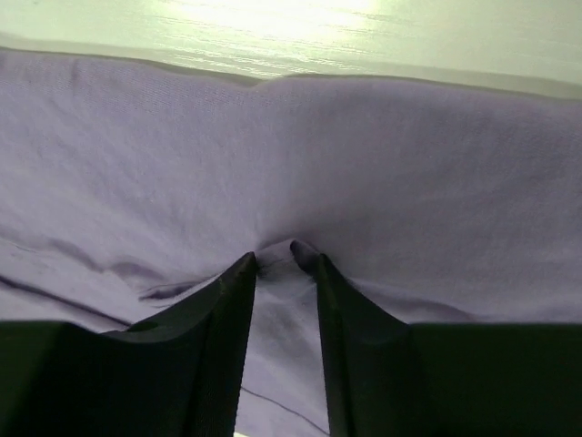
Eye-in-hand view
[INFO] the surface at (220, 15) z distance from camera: 11.1 cm
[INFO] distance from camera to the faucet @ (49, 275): Can't see any faucet
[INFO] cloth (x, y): (364, 155)
